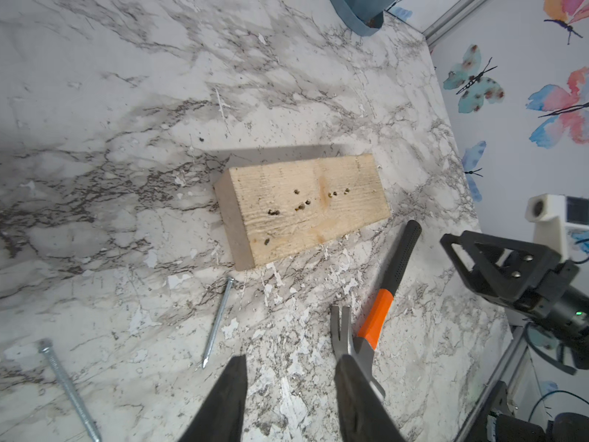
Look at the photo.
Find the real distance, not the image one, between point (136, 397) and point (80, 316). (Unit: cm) My estimate is 6.4 cm.
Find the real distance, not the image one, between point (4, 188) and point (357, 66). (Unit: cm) My estimate is 44.2 cm.
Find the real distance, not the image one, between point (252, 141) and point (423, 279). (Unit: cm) My estimate is 33.4 cm.
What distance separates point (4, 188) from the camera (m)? Roughly 0.149 m from the viewpoint.
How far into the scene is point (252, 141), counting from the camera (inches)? It's roughly 10.4 in from the lens.
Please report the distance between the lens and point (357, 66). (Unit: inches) Point (357, 66) sits about 16.2 in away.
